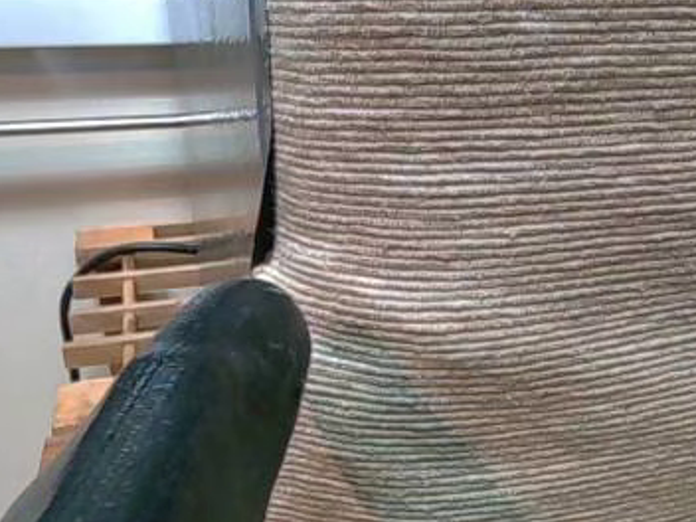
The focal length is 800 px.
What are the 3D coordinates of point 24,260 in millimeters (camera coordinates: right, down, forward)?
(-217, -1, 571)

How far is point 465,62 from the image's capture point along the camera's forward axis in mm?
99

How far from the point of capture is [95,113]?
543 mm

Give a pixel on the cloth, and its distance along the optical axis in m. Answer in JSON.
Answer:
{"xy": [611, 80], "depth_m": 0.101}

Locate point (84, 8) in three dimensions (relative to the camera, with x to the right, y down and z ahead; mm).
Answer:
(-161, -155, 510)

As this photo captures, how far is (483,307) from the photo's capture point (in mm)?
112

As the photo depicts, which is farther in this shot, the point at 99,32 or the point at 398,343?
the point at 99,32

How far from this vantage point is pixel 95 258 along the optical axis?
0.543 metres

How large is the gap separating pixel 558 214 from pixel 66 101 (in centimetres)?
48.7

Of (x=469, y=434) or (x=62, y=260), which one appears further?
(x=62, y=260)

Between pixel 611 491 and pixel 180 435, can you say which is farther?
pixel 611 491

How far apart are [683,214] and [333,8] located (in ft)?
0.186

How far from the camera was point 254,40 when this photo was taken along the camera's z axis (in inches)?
5.26

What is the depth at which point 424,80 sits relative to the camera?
0.101m

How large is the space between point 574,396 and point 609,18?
56 mm

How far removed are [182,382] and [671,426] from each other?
3.37 inches

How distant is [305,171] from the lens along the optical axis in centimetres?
11.5

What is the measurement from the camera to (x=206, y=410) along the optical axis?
2.78 inches
